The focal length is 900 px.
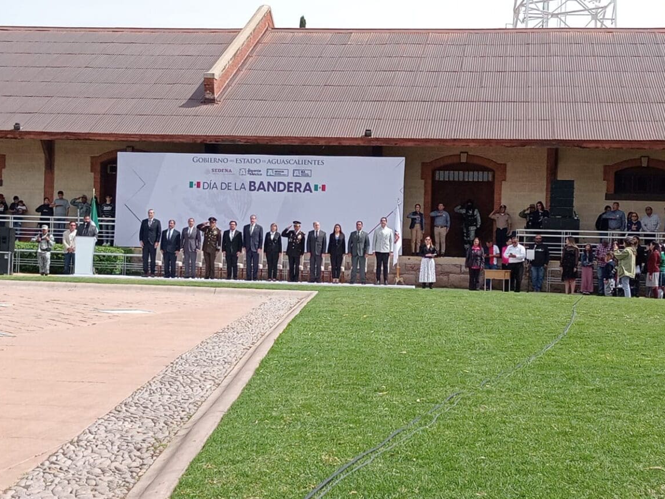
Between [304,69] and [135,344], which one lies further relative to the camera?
[304,69]

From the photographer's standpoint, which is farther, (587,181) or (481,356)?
(587,181)

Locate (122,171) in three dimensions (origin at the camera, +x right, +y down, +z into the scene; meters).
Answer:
(-5.95, -2.19, 25.48)

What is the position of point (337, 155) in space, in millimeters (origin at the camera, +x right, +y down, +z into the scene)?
(147, -2843, 27255)

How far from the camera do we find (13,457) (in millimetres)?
5920

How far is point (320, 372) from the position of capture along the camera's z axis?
8437 mm

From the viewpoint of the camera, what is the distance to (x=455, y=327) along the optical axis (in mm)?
11531

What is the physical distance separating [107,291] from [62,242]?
8823mm

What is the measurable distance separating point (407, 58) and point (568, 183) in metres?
10.0

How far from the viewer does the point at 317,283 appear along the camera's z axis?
23309 mm

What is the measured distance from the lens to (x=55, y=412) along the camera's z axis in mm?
7181

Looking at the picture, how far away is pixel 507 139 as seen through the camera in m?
24.3

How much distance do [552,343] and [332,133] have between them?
52.1 ft

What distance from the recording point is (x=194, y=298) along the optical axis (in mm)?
17043

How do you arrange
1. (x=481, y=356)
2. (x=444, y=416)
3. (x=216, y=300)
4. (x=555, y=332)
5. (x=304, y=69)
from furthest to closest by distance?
(x=304, y=69) > (x=216, y=300) > (x=555, y=332) > (x=481, y=356) > (x=444, y=416)

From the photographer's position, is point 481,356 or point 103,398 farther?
point 481,356

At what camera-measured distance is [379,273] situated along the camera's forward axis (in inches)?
922

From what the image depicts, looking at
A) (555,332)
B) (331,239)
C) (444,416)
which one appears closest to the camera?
(444,416)

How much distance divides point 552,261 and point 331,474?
1897 cm

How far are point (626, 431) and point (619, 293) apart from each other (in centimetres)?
1577

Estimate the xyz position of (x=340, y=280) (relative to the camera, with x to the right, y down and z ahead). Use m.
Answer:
(0.22, 0.82, 24.16)

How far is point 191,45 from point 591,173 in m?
15.0

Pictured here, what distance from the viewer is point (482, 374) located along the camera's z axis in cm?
829
